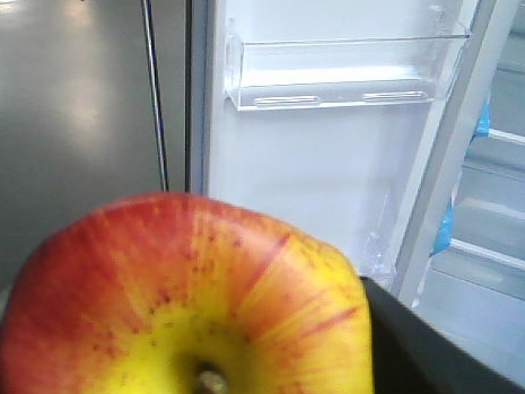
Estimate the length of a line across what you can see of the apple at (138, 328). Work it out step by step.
Physical size ≈ 6.0 cm
Edge pixels: (1, 328), (369, 328)
Size in pixels = 369 − 1 = 368 px
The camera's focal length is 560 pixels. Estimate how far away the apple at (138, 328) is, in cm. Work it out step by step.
Depth = focal length × physical size ÷ size in pixels = 560 × 6.0 ÷ 368 = 9.1 cm
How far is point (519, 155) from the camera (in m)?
1.307
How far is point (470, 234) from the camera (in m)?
1.465
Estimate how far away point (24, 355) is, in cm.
8.8
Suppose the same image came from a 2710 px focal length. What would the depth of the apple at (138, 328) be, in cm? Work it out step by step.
Depth = focal length × physical size ÷ size in pixels = 2710 × 6.0 ÷ 368 = 44.2 cm
